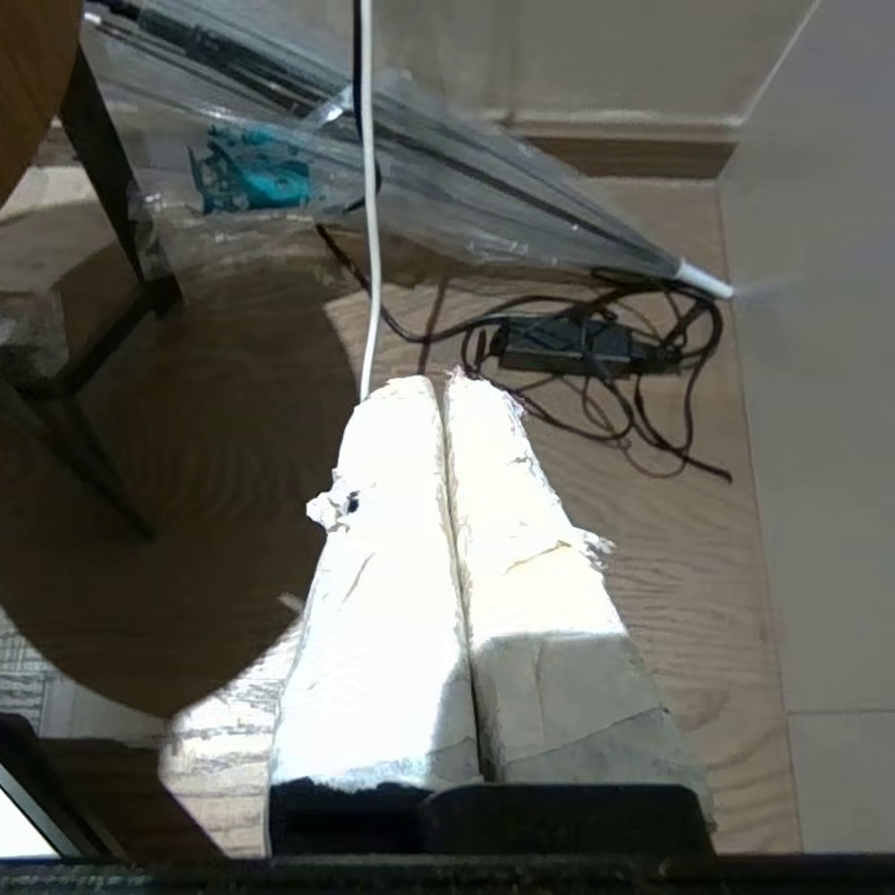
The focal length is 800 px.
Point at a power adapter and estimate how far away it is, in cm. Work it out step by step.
Location: (545, 343)
Edges: (494, 339), (680, 355)
Span in the image = √((680 - 494)² + (355 - 339)²) = 187 px
Actual span ≈ 13.3 cm
Depth = focal length × actual span / span in the image = 800 × 13.3 / 187 = 56.9 cm
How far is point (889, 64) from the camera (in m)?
0.385
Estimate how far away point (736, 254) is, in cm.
57.1
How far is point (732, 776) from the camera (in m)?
0.471
